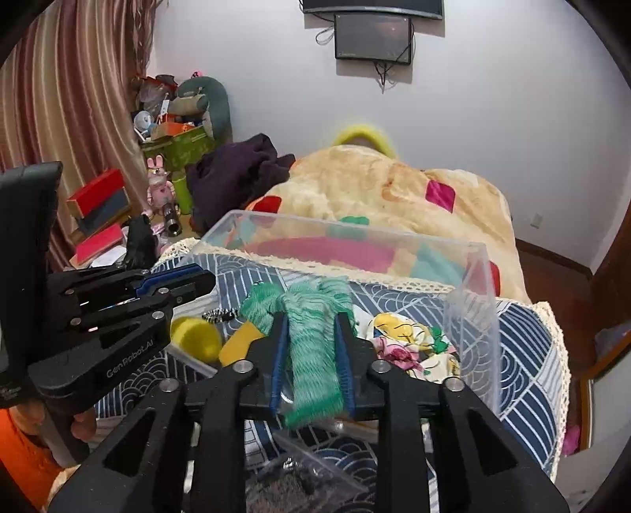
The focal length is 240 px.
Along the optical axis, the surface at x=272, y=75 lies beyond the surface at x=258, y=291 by 99.4 centimeters.
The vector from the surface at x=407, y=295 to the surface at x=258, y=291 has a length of 15.2 centimeters.
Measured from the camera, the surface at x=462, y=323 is 17.6 centimeters away.
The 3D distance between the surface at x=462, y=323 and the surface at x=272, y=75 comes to 158.7 centimeters.
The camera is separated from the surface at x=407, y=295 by 23.3 centimeters.
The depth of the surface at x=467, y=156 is 108.7 centimeters.
